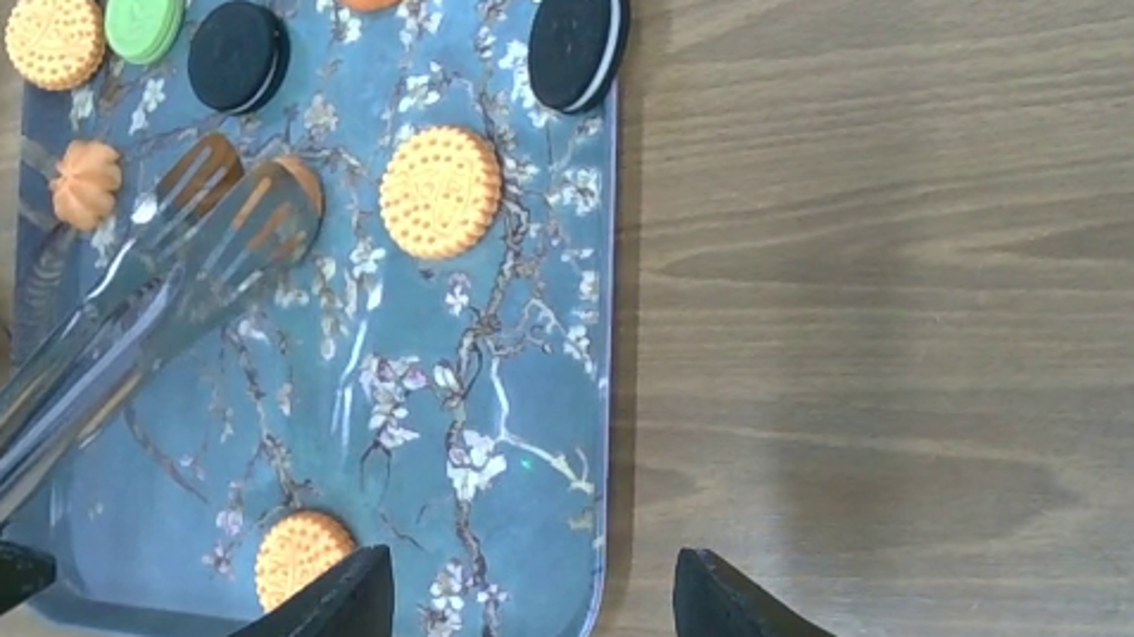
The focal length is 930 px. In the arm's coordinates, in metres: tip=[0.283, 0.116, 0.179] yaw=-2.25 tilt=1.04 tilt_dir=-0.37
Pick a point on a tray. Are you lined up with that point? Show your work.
Tray: pixel (405, 398)
Going straight down, the gripper lands at: (772, 534)
Error right in the image ≈ -0.135 m
Error up in the image ≈ 0.052 m
Image right, in the arm's axes = (cos(yaw), sin(yaw)) = (cos(-2.25), sin(-2.25)) = (-0.628, -0.778)
Image up, in the arm's axes = (-sin(yaw), cos(yaw)) = (0.778, -0.628)
Move = error right × image right + error up × image up = -0.135 × (-0.628, -0.778) + 0.052 × (0.778, -0.628) = (0.125, 0.072) m
Target = tip + move = (0.283, 0.116) + (0.125, 0.072) = (0.408, 0.188) m
Length of the move = √(0.125² + 0.072²) = 0.144 m
Lined up (within 0.02 m)? 0.144 ≥ 0.02, so no
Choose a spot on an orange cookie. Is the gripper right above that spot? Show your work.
Orange cookie: pixel (441, 188)
Going straight down, the gripper lands at: (772, 534)
Error right in the image ≈ -0.110 m
Error up in the image ≈ 0.125 m
Image right, in the arm's axes = (cos(yaw), sin(yaw)) = (cos(-2.25), sin(-2.25)) = (-0.628, -0.778)
Image up, in the arm's axes = (-sin(yaw), cos(yaw)) = (0.778, -0.628)
Move = error right × image right + error up × image up = -0.110 × (-0.628, -0.778) + 0.125 × (0.778, -0.628) = (0.166, 0.007) m
Target = tip + move = (0.283, 0.116) + (0.166, 0.007) = (0.449, 0.123) m
Length of the move = √(0.166² + 0.007²) = 0.166 m
Lined up (within 0.02 m)? 0.166 ≥ 0.02, so no
